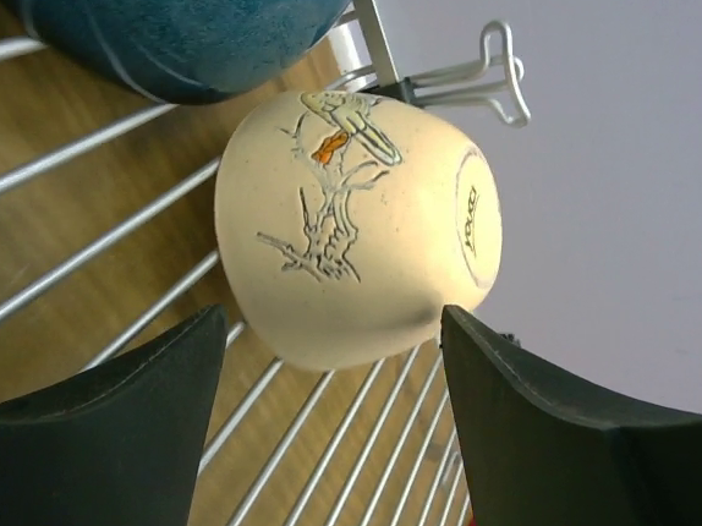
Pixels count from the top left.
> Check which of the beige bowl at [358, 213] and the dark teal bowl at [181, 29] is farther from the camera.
the beige bowl
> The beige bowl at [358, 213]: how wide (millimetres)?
90 mm
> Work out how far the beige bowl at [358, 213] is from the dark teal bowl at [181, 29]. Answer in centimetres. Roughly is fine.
6 cm
